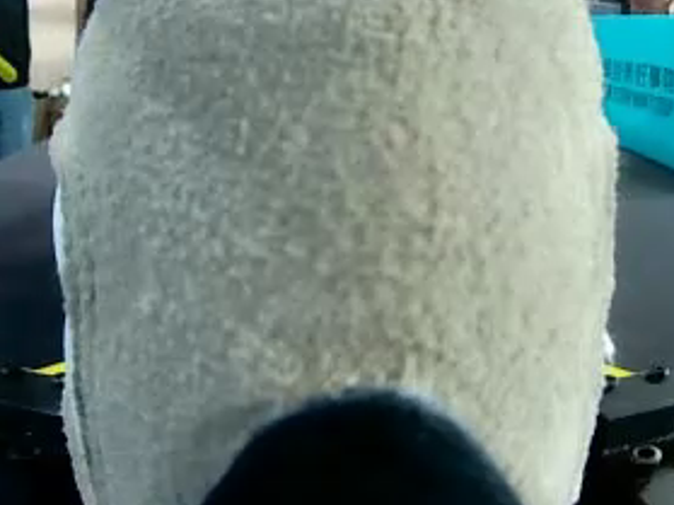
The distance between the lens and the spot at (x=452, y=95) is 4.3 cm.
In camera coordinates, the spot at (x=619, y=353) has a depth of 16.8 cm.
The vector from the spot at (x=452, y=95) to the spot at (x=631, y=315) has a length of 19.1 cm.
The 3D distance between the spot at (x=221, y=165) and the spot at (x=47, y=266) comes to 23.1 cm.
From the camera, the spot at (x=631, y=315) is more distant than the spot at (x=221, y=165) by 14.7 cm.
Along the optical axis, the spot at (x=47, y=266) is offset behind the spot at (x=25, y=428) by 16.0 cm.
